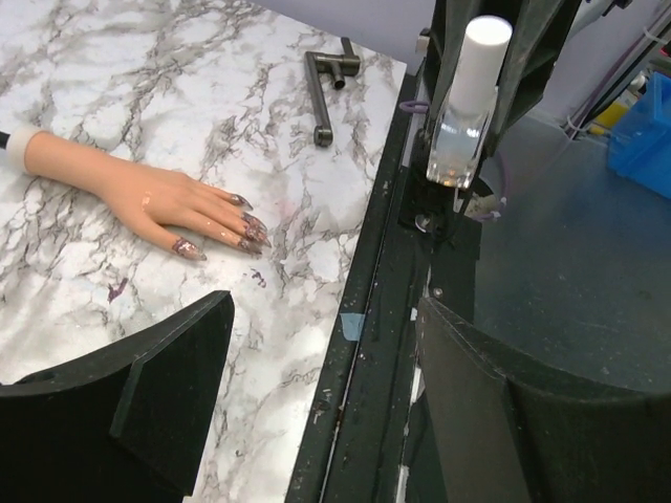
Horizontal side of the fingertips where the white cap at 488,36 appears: right
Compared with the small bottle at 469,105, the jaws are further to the left in the image.
